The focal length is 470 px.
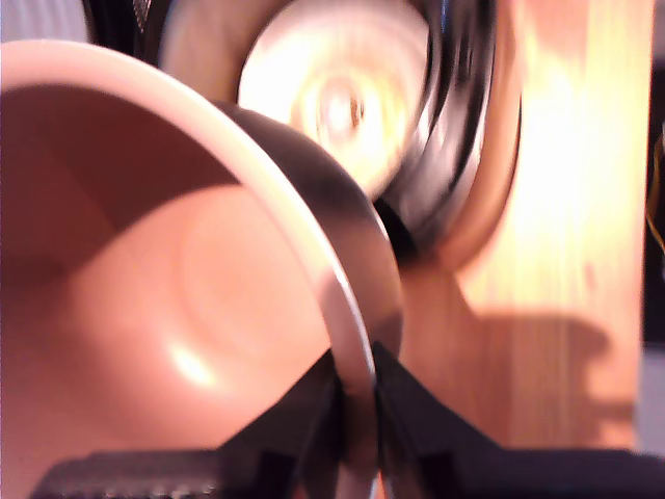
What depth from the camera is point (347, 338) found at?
104 millimetres

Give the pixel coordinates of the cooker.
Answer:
(458, 135)

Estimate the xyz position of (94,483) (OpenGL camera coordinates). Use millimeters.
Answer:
(-29, -28, -56)

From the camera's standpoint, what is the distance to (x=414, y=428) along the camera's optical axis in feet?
0.280

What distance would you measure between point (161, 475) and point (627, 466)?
0.178 feet

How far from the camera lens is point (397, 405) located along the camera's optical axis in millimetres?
94

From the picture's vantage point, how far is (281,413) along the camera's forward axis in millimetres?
93

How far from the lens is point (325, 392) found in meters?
0.101

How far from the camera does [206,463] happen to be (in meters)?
0.059

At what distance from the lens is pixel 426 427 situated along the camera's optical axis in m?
0.086

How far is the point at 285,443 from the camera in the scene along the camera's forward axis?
0.082m

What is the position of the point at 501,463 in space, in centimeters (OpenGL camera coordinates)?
(2.0, -2.5, -5.6)
